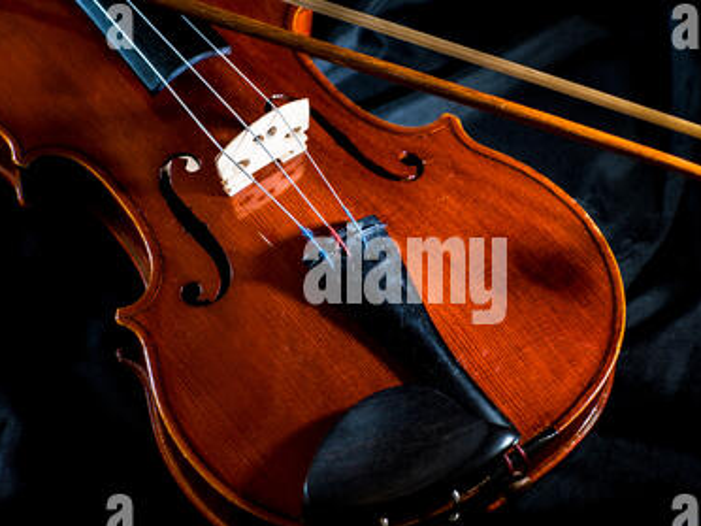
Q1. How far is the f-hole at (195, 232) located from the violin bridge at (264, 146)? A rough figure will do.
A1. 0.04 metres.

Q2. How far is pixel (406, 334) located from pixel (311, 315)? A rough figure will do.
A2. 0.04 metres.

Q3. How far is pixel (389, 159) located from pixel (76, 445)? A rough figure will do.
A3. 0.17 metres.

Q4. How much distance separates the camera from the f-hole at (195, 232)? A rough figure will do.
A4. 0.37 metres.

